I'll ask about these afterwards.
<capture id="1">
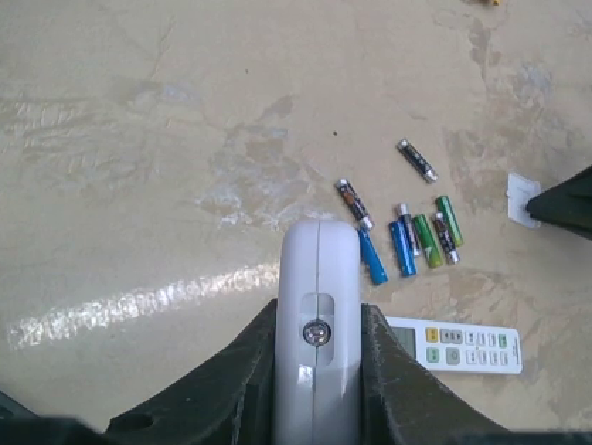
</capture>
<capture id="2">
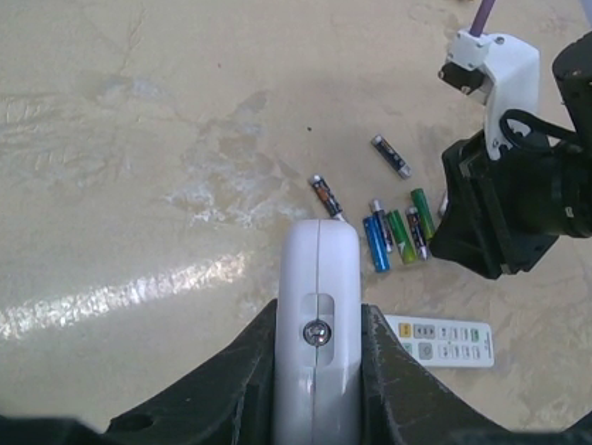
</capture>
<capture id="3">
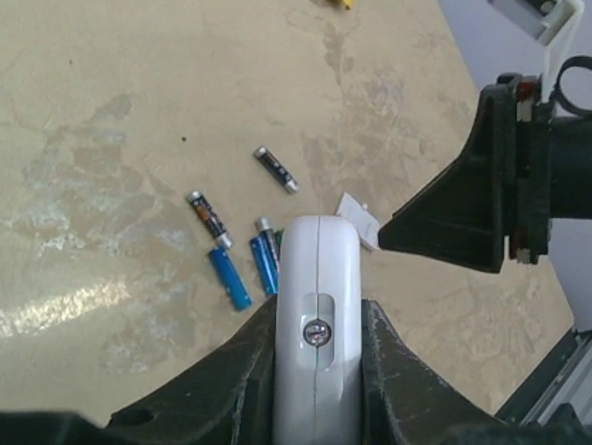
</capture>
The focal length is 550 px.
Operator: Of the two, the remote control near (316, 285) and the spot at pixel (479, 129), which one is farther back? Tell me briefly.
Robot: That's the spot at pixel (479, 129).
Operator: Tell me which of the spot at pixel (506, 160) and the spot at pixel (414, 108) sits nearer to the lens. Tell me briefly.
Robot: the spot at pixel (506, 160)
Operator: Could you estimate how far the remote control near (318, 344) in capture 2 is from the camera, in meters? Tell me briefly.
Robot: Roughly 0.104 m from the viewpoint.
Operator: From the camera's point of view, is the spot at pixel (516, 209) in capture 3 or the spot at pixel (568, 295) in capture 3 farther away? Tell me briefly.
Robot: The spot at pixel (568, 295) in capture 3, by depth.
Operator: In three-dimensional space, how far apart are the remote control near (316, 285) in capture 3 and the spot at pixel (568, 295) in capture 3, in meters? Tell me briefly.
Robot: It comes to 0.748 m.
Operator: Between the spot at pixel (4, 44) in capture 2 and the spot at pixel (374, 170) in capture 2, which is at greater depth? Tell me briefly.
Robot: The farther one is the spot at pixel (374, 170) in capture 2.
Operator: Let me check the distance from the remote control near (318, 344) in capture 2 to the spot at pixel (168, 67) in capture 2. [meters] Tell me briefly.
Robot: Looks like 0.322 m.
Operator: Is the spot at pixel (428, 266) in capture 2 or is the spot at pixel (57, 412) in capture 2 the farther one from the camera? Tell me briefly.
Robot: That's the spot at pixel (428, 266) in capture 2.
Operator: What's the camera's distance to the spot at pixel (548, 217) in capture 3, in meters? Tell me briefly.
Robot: 0.273 m, roughly.
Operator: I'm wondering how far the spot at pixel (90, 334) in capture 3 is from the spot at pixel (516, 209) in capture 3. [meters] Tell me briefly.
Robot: It comes to 0.232 m.
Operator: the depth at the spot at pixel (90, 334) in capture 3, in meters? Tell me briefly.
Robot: Its depth is about 0.297 m.
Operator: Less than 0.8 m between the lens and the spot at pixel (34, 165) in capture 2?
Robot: Yep.
